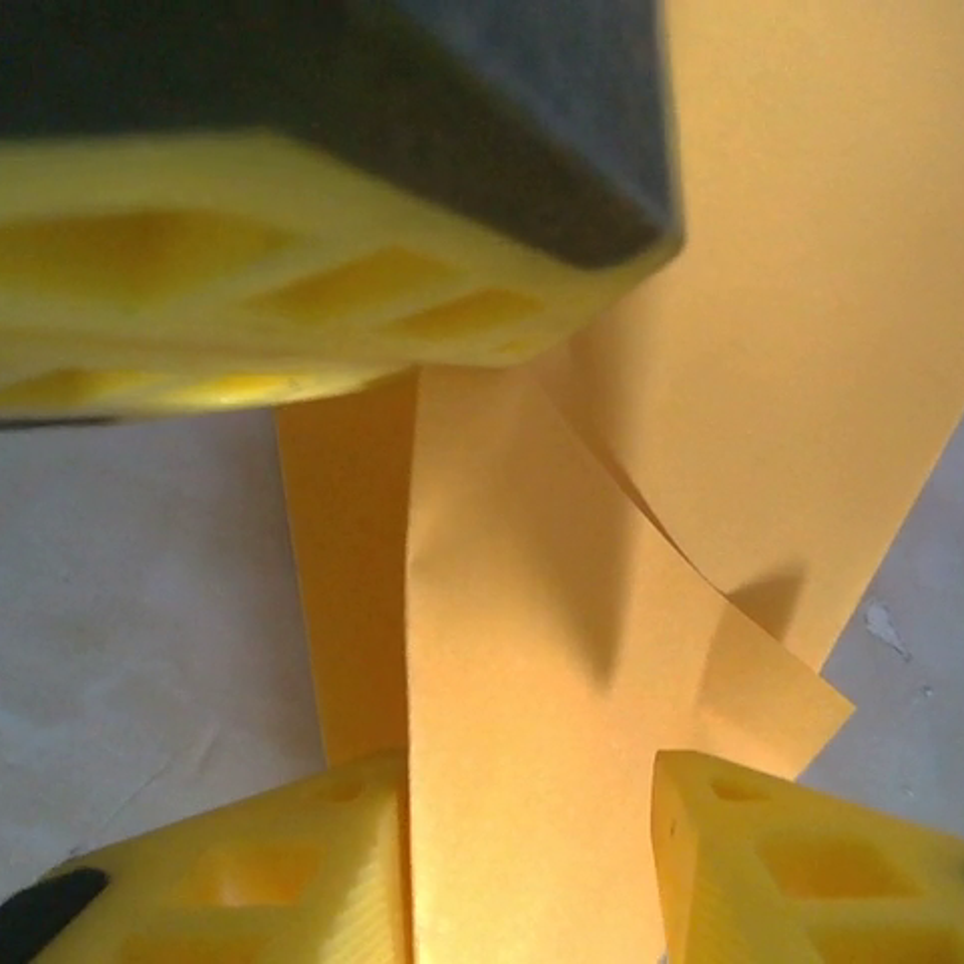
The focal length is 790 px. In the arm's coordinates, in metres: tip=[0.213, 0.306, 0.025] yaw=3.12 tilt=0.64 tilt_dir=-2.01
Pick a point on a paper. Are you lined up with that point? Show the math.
Paper: pixel (882, 185)
Where the gripper would land if lowered straight down: (517, 770)
Offset right in the picture ≈ 0.071 m
Offset up in the picture ≈ 0.096 m
Picture right, in the arm's axes = (cos(yaw), sin(yaw)) = (cos(3.12), sin(3.12)) = (-1.000, 0.022)
Picture up, in the arm's axes = (-sin(yaw), cos(yaw)) = (-0.022, -1.000)
Move = offset right × picture right + offset up × picture up = 0.071 × (-1.000, 0.022) + 0.096 × (-0.022, -1.000) = (-0.073, -0.094) m
Target = tip + move = (0.213, 0.306) + (-0.073, -0.094) = (0.140, 0.212) m
Length of the move = √((-0.073)² + (-0.094)²) = 0.119 m
Lined up (within 0.02 m)? 0.119 ≥ 0.02, so no
